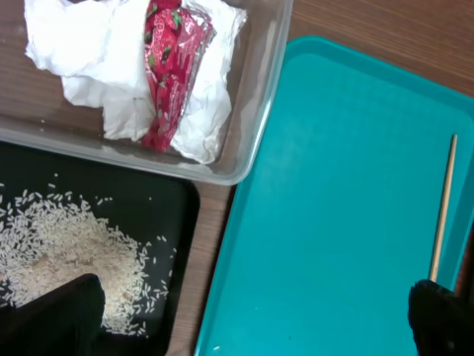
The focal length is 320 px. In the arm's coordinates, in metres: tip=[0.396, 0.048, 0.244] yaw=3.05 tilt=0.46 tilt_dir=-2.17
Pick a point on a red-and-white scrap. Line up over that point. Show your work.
Red-and-white scrap: at (170, 68)
Where the gripper would land: (199, 198)
Error right in the image ≈ -0.029 m
Error up in the image ≈ 0.120 m
Image right, in the arm's axes = (cos(yaw), sin(yaw)) = (cos(3.05), sin(3.05)) = (-0.996, 0.091)
Image up, in the arm's axes = (-sin(yaw), cos(yaw)) = (-0.091, -0.996)
Move = error right * image right + error up * image up = -0.029 * (-0.996, 0.091) + 0.120 * (-0.091, -0.996) = (0.018, -0.122) m
Target = tip + move = (0.396, 0.048) + (0.018, -0.122) = (0.414, -0.074) m
Length of the move = sqrt(0.018^2 + (-0.122)^2) = 0.123 m
Lined up already (within 0.02 m)? 0.123 >= 0.02, so no
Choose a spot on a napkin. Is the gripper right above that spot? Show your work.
Napkin: at (110, 59)
Where the gripper would land: (199, 198)
Error right in the image ≈ -0.083 m
Error up in the image ≈ 0.129 m
Image right, in the arm's axes = (cos(yaw), sin(yaw)) = (cos(3.05), sin(3.05)) = (-0.996, 0.091)
Image up, in the arm's axes = (-sin(yaw), cos(yaw)) = (-0.091, -0.996)
Move = error right * image right + error up * image up = -0.083 * (-0.996, 0.091) + 0.129 * (-0.091, -0.996) = (0.071, -0.136) m
Target = tip + move = (0.396, 0.048) + (0.071, -0.136) = (0.467, -0.088) m
Length of the move = sqrt(0.071^2 + (-0.136)^2) = 0.153 m
Lined up (within 0.02 m)? 0.153 >= 0.02, so no
